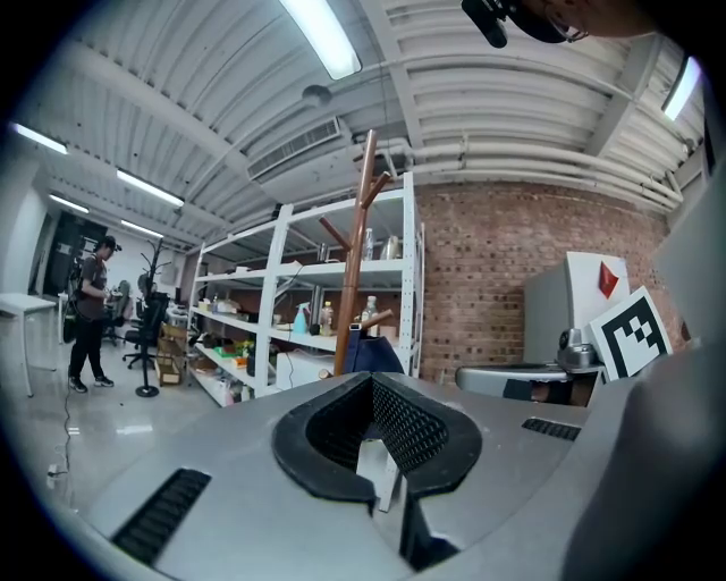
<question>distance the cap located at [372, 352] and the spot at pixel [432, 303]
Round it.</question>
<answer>approx 1.2 meters</answer>
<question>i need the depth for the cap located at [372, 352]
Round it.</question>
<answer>Maybe 0.3 meters.</answer>
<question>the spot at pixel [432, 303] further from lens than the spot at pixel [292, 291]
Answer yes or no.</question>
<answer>no</answer>
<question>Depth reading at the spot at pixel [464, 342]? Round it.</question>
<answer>Roughly 1.2 meters.</answer>
